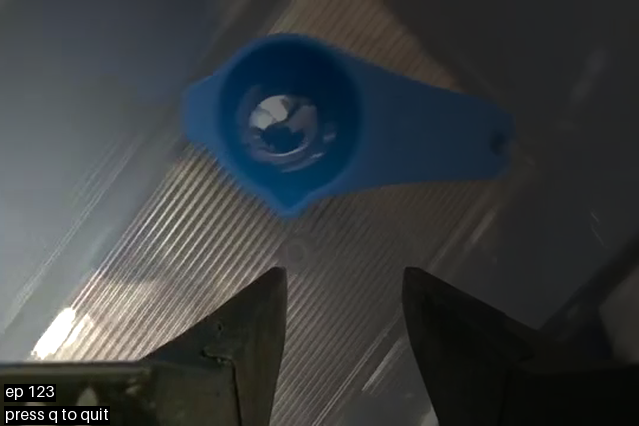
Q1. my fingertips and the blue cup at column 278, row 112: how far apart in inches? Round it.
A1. 3

